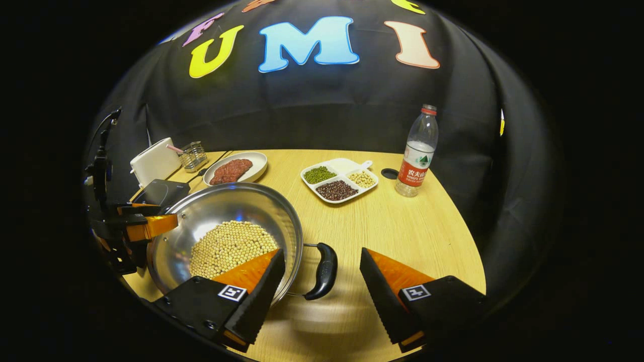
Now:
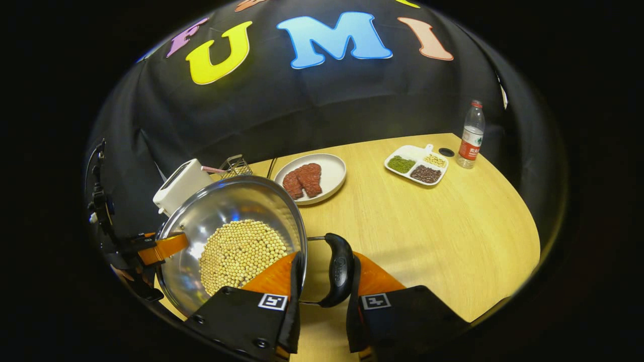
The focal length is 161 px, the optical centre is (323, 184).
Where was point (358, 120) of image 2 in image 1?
[308, 127]
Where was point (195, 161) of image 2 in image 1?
[168, 139]
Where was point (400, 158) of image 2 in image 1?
[325, 169]
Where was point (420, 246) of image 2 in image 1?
hidden
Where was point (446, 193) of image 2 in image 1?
[348, 217]
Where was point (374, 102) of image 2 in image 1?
[327, 110]
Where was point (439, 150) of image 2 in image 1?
[383, 170]
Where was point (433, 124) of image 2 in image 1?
[395, 142]
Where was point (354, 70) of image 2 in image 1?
[315, 75]
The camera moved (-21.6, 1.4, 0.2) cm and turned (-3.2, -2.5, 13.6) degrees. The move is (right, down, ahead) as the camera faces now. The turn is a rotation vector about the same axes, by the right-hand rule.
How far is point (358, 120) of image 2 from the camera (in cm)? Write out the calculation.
Match in image 1: (308, 127)
Lens distortion: too large to triangulate
Depth: about 53.6 cm
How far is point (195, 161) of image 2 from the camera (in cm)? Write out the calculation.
Match in image 1: (168, 139)
Lens distortion: too large to triangulate
Depth: about 41.4 cm
